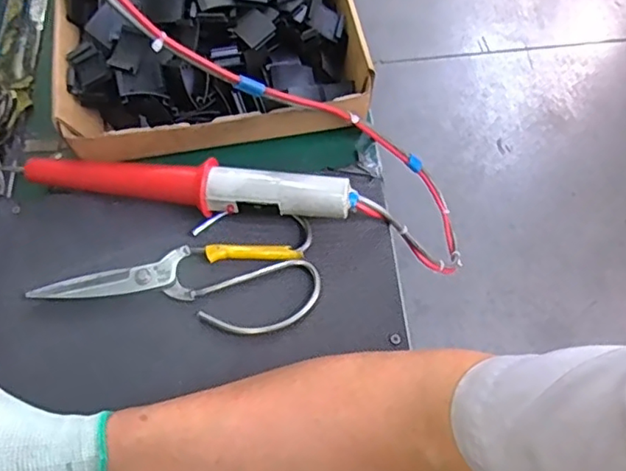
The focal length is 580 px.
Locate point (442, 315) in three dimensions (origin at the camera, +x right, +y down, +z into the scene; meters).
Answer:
(0.269, 0.165, 1.204)

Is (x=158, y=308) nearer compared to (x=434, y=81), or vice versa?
(x=158, y=308)

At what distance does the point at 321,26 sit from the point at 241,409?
0.316m

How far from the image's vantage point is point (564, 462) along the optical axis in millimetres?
245

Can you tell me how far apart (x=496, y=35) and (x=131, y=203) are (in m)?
1.470

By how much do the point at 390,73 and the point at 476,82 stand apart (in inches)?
9.17

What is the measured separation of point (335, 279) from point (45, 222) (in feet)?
0.770

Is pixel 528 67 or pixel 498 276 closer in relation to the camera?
pixel 498 276

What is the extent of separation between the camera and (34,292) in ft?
1.397

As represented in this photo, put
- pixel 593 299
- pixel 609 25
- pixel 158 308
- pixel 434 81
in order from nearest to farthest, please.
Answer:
pixel 158 308 → pixel 593 299 → pixel 434 81 → pixel 609 25

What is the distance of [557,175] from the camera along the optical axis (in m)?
1.383

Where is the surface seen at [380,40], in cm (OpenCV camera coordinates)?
(19.4, -56.2, 167.4)

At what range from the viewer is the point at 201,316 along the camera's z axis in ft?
1.360

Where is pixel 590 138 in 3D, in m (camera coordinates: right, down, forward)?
(0.694, -0.242, 1.458)

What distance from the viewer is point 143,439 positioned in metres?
0.328

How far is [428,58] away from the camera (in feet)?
5.175

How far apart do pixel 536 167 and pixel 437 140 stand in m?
0.245

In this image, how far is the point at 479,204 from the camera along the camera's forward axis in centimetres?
135.0

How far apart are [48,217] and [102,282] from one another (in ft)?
0.276

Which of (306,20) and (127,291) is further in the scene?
(306,20)

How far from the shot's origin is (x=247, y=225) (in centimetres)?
44.7

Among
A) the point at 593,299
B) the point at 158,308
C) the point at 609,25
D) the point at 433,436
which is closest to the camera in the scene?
the point at 433,436

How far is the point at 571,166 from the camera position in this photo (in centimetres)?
140.1
